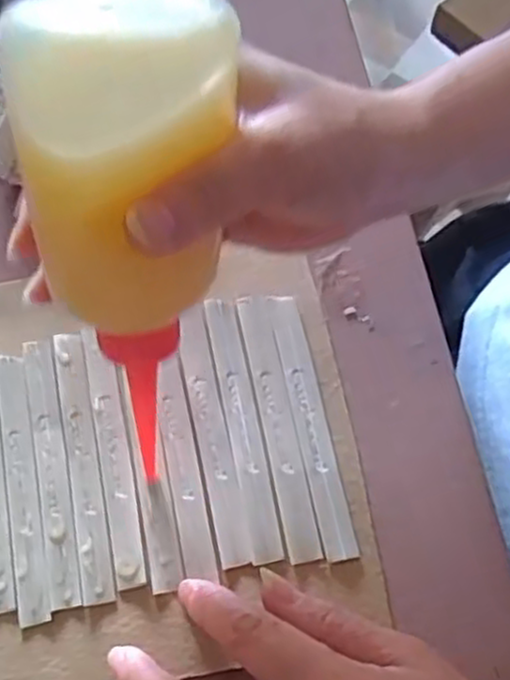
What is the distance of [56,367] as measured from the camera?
318 mm

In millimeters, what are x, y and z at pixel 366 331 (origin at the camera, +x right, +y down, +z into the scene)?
(47, -2, 337)

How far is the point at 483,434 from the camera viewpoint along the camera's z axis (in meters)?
0.349

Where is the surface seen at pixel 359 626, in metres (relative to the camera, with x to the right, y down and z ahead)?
(0.035, 0.101, 0.258)

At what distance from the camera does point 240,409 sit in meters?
0.315

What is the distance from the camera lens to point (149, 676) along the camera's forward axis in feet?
0.791

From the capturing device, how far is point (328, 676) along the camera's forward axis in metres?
0.229

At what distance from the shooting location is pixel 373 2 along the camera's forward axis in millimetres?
1338

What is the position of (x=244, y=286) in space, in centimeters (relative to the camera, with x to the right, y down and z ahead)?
(-0.6, -2.2, 33.6)

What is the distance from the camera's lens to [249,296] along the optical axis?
1.098 feet

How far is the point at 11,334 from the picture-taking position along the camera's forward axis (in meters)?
0.325

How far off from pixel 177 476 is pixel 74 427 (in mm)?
49

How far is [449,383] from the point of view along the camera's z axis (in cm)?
32.7
